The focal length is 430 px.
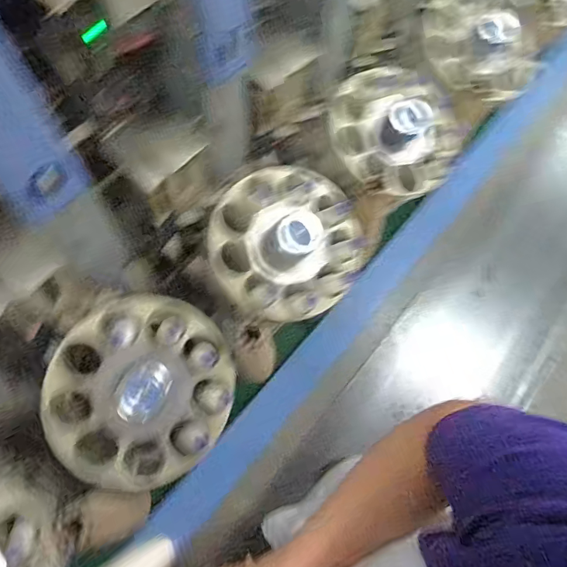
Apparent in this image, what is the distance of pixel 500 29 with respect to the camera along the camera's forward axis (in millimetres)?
874

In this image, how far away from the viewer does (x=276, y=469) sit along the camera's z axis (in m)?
1.362

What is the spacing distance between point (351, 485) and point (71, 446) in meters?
0.383

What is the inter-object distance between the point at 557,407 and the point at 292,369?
1.013 m

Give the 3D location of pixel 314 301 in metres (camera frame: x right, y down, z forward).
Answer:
(0.052, 0.030, 0.717)

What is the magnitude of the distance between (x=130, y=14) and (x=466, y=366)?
1537 mm

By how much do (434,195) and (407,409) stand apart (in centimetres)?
76.3

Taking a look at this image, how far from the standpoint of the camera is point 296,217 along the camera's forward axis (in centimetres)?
68.5

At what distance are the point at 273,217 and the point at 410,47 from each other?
0.750 m

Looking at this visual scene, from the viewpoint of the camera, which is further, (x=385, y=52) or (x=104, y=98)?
(x=385, y=52)

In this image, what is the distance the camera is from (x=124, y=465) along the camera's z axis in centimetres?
59.2

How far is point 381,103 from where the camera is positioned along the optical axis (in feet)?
2.574

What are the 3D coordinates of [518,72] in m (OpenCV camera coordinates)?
(0.513, -0.461, 0.941)

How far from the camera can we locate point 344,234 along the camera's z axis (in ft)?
2.432

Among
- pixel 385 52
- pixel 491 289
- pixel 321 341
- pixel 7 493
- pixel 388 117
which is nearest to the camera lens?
pixel 7 493

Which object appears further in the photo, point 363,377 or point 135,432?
point 363,377

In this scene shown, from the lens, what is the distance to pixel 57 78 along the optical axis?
0.621 meters

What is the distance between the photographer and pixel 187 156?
0.809 metres

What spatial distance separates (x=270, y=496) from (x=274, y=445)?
5.94 inches

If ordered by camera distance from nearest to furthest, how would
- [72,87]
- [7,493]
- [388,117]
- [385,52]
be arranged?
[7,493], [72,87], [388,117], [385,52]

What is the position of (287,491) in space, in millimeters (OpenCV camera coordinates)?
(12, 658, 1363)

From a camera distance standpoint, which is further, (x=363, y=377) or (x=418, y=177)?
(x=363, y=377)

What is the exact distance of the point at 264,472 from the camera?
1346 mm
